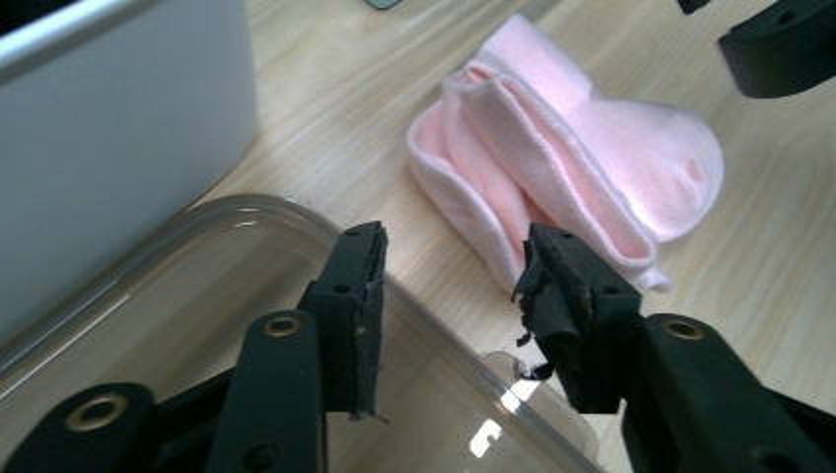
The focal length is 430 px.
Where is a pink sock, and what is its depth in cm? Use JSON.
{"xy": [560, 166], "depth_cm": 12.5}
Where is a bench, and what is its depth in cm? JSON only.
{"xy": [769, 286], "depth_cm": 16.8}
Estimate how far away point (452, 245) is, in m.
0.148
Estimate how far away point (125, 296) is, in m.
0.122
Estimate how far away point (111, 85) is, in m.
0.078
